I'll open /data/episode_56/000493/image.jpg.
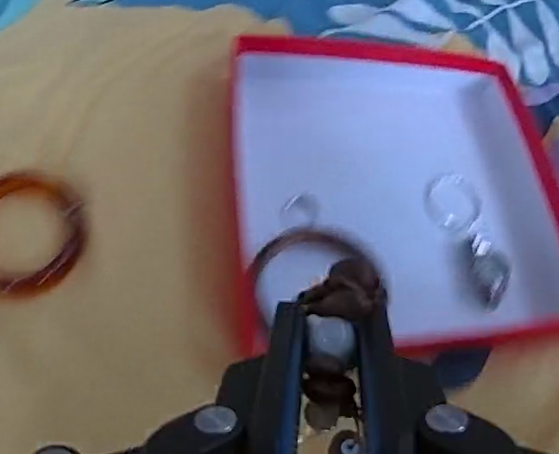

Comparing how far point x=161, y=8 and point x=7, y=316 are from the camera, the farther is point x=161, y=8.
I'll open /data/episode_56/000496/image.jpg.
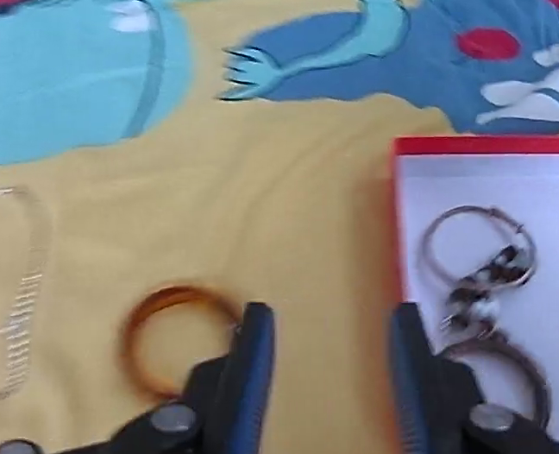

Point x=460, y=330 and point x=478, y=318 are 1.3 centimeters apart.
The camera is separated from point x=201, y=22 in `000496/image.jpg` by 49.1 centimeters.
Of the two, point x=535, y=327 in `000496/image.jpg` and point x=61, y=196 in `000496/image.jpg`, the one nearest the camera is point x=535, y=327 in `000496/image.jpg`.
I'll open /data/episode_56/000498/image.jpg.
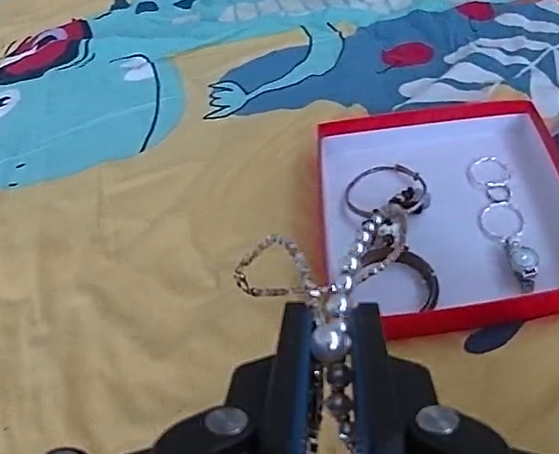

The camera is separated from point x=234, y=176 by 50.0 centimeters.
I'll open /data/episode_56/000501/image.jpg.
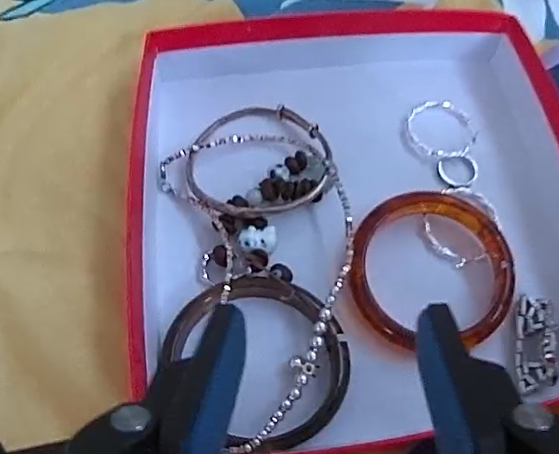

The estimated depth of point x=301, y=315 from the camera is 22.4 centimeters.
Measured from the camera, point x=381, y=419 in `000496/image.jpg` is 26.2 centimeters away.
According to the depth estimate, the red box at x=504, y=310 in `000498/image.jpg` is 33.5 centimeters from the camera.
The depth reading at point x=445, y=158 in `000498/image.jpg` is 46.4 centimeters.
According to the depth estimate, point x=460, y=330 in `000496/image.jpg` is 28.4 centimeters from the camera.
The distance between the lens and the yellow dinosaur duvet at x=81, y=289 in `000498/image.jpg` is 44.6 centimeters.
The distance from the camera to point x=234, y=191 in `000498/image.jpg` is 48.7 centimeters.
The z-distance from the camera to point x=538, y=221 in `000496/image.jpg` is 32.2 centimeters.
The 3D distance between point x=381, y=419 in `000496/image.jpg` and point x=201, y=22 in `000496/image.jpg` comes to 40.0 centimeters.
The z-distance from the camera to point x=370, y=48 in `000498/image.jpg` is 61.2 centimeters.
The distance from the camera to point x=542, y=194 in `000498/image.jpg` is 41.1 centimeters.
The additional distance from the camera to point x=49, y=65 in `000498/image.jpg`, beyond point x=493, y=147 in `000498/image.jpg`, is 29.2 centimeters.
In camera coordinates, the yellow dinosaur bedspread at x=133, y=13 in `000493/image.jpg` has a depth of 37.7 centimeters.
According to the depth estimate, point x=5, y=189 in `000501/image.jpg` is 25.4 centimeters from the camera.
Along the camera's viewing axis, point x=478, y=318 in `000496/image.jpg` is 28.5 centimeters out.
